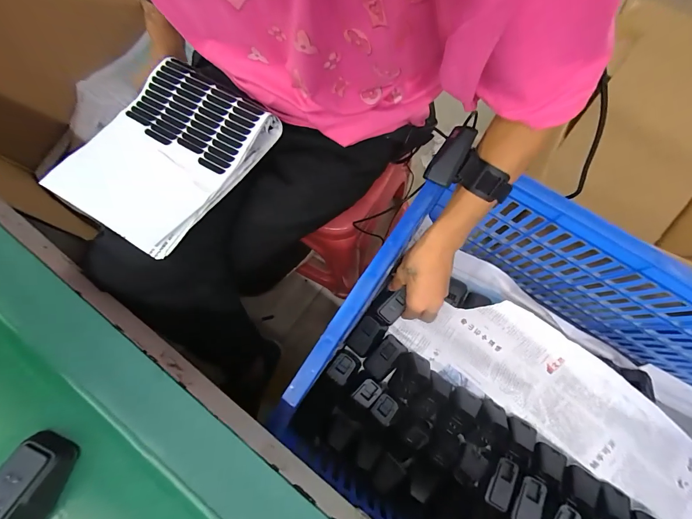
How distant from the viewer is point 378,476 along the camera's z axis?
46.0 cm

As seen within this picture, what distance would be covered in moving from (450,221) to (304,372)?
0.246 m

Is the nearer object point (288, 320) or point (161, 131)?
point (161, 131)

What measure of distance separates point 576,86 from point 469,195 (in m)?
0.135

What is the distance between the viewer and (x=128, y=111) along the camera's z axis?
38.8cm

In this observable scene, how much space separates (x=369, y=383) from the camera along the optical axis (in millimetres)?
482

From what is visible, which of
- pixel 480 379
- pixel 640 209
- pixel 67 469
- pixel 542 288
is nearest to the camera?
pixel 67 469

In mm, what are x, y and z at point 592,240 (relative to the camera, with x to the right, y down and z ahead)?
(316, -25, 417)

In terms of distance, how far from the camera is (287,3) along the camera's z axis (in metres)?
0.266

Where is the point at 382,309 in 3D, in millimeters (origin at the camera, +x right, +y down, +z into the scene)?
(56, 77, 502)

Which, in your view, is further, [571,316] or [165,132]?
[571,316]

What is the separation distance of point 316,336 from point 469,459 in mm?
544

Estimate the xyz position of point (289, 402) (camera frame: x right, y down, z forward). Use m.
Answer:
(-0.062, 0.158, 0.360)

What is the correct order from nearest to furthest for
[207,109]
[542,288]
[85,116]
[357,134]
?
[207,109] → [357,134] → [542,288] → [85,116]

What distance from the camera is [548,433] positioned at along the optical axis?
489mm

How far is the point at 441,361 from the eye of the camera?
0.506 m

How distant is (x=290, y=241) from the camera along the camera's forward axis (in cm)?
64.5

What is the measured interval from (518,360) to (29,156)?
3.537 feet

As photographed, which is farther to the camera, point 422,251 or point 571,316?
point 571,316

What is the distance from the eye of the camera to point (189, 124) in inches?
14.97

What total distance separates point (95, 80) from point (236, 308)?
731 mm

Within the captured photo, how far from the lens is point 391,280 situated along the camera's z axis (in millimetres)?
497

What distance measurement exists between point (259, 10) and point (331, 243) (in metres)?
0.400
